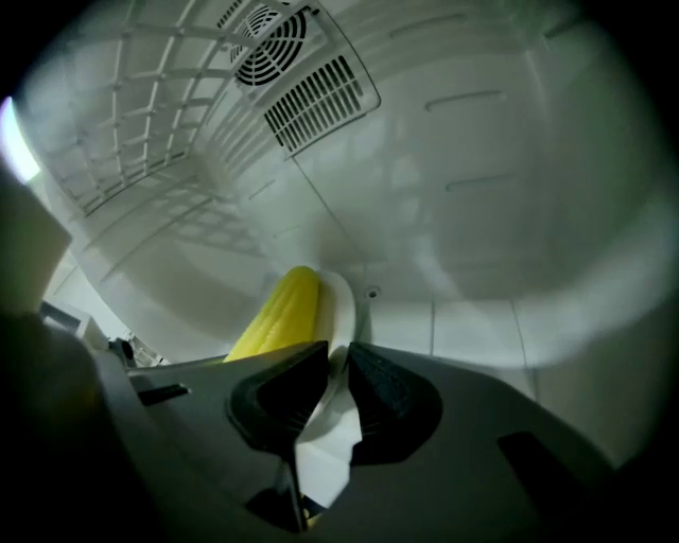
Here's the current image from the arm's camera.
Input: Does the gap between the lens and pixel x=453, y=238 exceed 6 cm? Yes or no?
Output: yes
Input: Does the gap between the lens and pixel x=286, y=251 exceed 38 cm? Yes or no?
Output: no
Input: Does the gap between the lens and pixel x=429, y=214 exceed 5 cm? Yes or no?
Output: yes
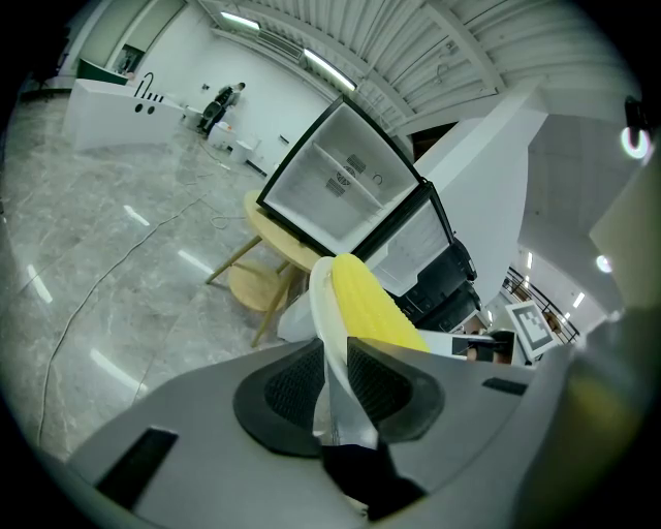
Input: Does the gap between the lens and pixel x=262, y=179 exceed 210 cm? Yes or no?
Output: yes
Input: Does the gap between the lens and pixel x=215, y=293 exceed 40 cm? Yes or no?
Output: yes
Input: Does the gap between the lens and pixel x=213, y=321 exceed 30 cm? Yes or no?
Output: yes
